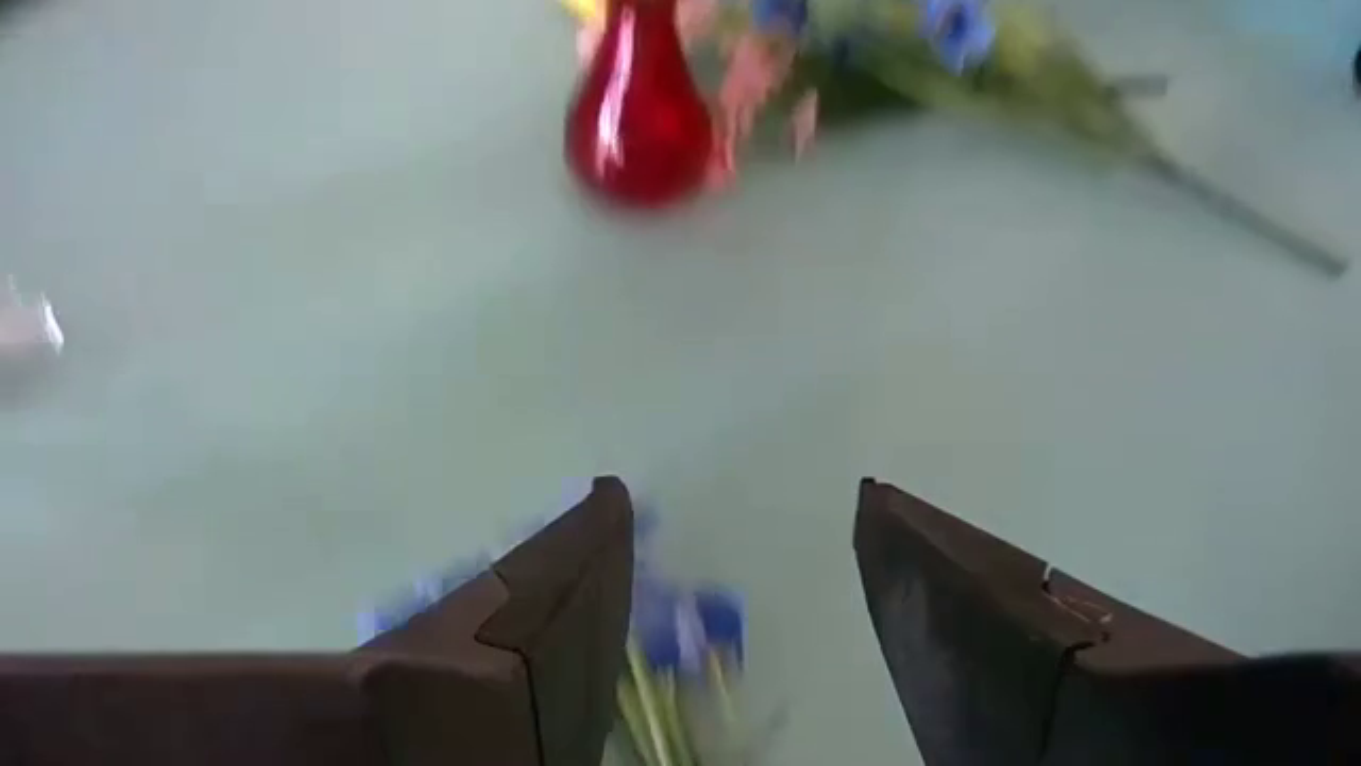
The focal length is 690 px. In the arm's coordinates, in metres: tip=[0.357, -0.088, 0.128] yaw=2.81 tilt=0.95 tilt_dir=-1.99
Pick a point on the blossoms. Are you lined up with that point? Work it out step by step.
Blossoms: at (685, 630)
Where the gripper would land if it went straight down: (671, 678)
Gap right in the image ≈ 0.005 m
Gap up in the image ≈ 0.016 m
Image right, in the arm's axes = (cos(yaw), sin(yaw)) = (cos(2.81), sin(2.81)) = (-0.946, 0.326)
Image up, in the arm's axes = (-sin(yaw), cos(yaw)) = (-0.326, -0.946)
Move = gap right × image right + gap up × image up = 0.005 × (-0.946, 0.326) + 0.016 × (-0.326, -0.946) = (-0.010, -0.014) m
New position = tip + move = (0.357, -0.088) + (-0.010, -0.014) = (0.347, -0.102) m
Distance to move = √((-0.010)² + (-0.014)²) = 0.017 m
Lined up (within 0.02 m)? 0.017 < 0.02, so yes
